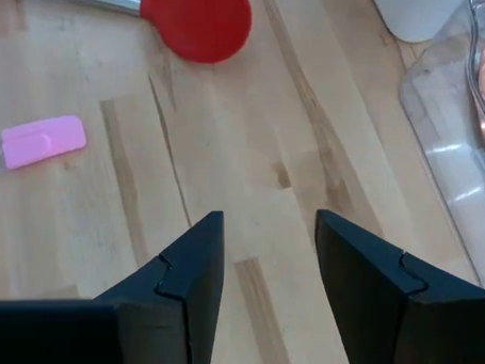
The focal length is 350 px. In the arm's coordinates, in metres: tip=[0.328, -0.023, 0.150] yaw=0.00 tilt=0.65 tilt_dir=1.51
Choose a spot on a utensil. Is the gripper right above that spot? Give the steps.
Utensil: pixel (198, 12)
Where the gripper would land: (247, 256)
Offset right in the picture ≈ -0.041 m
Offset up in the picture ≈ 0.187 m
Picture right, in the arm's axes = (cos(yaw), sin(yaw)) = (cos(0.00), sin(0.00)) = (1.000, 0.000)
Picture up, in the arm's axes = (-sin(yaw), cos(yaw)) = (0.000, 1.000)
Move = offset right × picture right + offset up × picture up = -0.041 × (1.000, 0.000) + 0.187 × (0.000, 1.000) = (-0.041, 0.187) m
Goal = tip + move = (0.328, -0.023) + (-0.041, 0.187) = (0.287, 0.164) m
Distance to move = √((-0.041)² + 0.187²) = 0.191 m
Lined up (within 0.02 m)? 0.191 ≥ 0.02, so no
